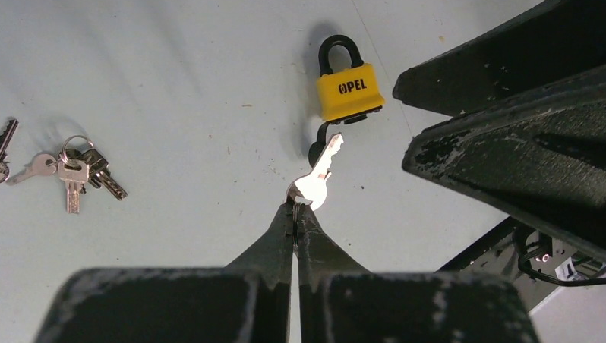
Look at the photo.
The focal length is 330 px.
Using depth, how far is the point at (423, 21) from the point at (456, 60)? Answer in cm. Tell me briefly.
The distance of the point at (423, 21) from the point at (456, 60) is about 17.0 centimetres.
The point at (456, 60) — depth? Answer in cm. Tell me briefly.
The point at (456, 60) sits 14.4 centimetres from the camera.
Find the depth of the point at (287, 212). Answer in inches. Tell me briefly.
In this image, the depth of the point at (287, 212) is roughly 5.2 inches.
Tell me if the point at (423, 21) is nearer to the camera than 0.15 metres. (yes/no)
No
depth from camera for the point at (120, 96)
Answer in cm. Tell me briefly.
Relative to the camera, the point at (120, 96) sits at a depth of 22.2 centimetres.
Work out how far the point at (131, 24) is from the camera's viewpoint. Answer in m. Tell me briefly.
Seen from the camera, the point at (131, 24) lies at a depth of 0.216 metres.
